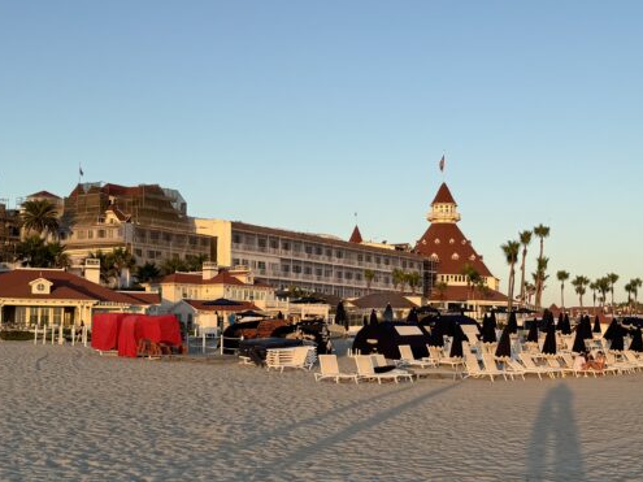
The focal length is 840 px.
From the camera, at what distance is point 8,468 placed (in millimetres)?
9255

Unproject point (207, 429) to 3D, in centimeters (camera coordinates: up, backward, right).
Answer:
(-279, -1247, -166)

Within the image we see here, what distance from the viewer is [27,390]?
1817cm

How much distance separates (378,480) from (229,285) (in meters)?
55.9

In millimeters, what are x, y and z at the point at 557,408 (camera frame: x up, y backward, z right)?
(-3191, -15498, 4493)

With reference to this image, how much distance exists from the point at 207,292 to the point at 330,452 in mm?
54812

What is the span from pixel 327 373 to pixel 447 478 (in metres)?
12.9

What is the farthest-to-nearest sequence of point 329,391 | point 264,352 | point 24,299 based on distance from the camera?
point 24,299, point 264,352, point 329,391

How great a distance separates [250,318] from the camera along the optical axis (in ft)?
137

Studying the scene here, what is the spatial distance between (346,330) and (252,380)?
35475 millimetres

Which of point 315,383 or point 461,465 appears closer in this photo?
point 461,465

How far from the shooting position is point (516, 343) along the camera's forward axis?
33.2 metres

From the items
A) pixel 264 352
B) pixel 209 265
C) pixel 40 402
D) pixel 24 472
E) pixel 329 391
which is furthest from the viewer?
pixel 209 265

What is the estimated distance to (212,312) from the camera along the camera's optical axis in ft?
154

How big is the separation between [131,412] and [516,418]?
6514 millimetres

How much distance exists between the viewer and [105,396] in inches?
673

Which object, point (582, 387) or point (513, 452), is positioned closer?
point (513, 452)

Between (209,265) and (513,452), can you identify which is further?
(209,265)

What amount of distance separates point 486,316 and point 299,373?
11819mm

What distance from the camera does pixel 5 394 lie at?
17262 mm

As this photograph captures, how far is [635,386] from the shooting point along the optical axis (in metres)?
21.4

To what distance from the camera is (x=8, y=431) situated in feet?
39.4

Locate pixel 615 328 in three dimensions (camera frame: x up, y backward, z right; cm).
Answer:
(-309, -2885, 1040)
